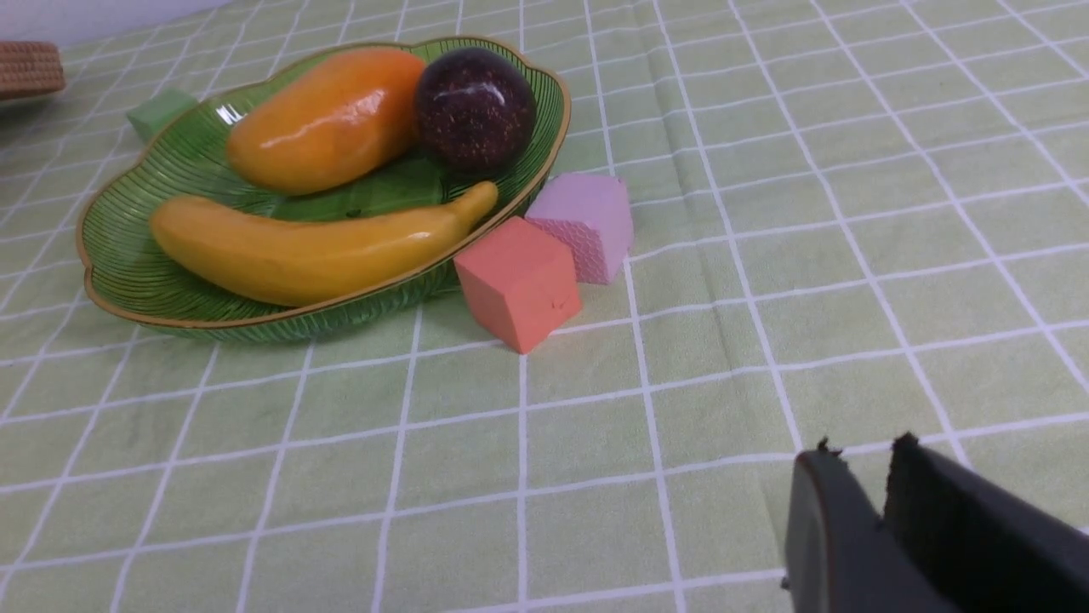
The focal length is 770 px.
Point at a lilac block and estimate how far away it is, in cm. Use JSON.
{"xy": [580, 211], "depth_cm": 32.2}
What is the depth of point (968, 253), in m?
0.31
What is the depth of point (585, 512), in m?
0.26
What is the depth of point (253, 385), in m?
0.34
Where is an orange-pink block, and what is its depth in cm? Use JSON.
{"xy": [515, 266], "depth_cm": 30.1}
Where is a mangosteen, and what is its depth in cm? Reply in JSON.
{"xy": [474, 92], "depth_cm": 36.4}
